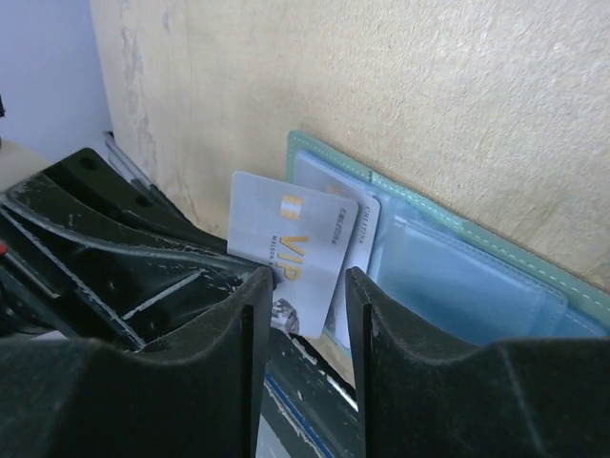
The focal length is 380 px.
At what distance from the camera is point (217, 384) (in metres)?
0.063

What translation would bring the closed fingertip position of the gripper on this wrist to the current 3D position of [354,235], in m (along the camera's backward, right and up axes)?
(-0.012, 0.020, 0.015)

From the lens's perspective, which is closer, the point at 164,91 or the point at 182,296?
the point at 182,296

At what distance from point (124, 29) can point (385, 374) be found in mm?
485

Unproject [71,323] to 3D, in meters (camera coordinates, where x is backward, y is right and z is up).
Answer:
(-0.178, -0.115, -0.043)

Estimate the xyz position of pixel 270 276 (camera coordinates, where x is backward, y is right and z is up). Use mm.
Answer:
(-134, -15, -15)

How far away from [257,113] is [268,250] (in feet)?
0.307

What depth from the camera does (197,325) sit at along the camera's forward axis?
0.287 ft

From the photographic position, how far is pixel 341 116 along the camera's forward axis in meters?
0.163

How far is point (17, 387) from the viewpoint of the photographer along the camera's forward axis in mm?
32

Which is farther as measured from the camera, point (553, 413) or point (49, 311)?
point (49, 311)

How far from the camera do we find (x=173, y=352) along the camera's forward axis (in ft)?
0.218

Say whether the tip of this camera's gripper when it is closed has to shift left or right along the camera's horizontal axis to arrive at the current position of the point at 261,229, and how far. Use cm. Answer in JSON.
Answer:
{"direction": "left", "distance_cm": 2.1}

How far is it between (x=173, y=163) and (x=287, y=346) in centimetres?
23.0

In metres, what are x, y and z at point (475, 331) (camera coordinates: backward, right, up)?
(-0.129, 0.057, -0.034)

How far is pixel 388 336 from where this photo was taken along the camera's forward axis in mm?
79

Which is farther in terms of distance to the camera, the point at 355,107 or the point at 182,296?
the point at 182,296

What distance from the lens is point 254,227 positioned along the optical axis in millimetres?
167

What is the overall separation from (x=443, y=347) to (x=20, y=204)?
0.174 metres

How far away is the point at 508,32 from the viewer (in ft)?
0.333

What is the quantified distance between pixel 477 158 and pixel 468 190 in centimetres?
1.1

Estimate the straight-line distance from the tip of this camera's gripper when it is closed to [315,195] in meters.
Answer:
0.032

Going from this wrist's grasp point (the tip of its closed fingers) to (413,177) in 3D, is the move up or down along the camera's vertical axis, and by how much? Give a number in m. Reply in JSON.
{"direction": "up", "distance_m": 0.037}

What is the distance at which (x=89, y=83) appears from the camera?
1.955ft

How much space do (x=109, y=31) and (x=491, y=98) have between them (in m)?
0.533

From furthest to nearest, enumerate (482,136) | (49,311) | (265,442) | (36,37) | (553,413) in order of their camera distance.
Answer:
(36,37) → (265,442) → (49,311) → (482,136) → (553,413)

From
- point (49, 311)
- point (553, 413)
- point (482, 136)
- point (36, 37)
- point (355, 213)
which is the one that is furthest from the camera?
point (36, 37)
